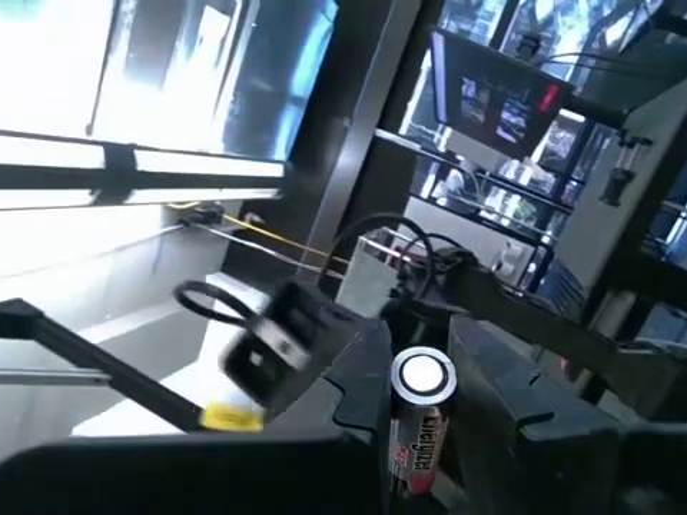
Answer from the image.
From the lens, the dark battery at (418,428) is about 9 cm away.
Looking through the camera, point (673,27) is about 195 cm away.
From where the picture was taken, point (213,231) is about 351 cm away.
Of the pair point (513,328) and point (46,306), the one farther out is point (46,306).
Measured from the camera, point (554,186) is 319 cm away.
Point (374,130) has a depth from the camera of 340 cm.
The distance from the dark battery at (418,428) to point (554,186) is 348 cm.
